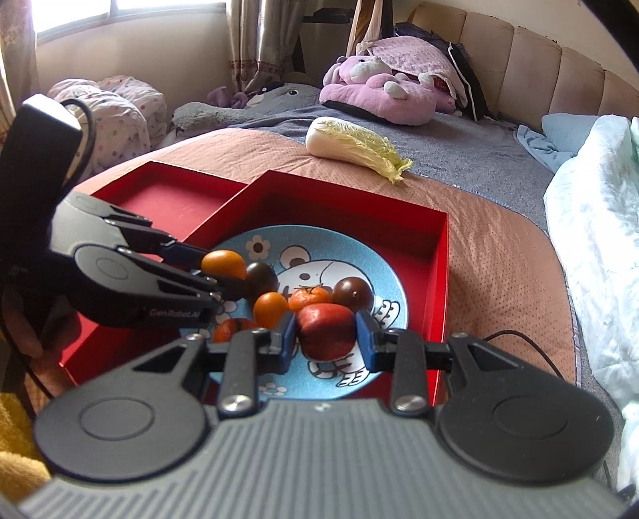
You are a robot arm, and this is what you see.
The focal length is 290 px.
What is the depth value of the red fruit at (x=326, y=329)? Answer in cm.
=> ~13.7 cm
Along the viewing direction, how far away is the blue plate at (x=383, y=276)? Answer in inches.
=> ~11.4 in
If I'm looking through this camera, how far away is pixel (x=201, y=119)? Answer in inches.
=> ~37.7 in
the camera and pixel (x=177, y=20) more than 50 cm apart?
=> yes
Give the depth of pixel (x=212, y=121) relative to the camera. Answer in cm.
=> ~97.8 cm
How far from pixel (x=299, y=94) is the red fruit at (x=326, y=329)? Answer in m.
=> ~1.429 m
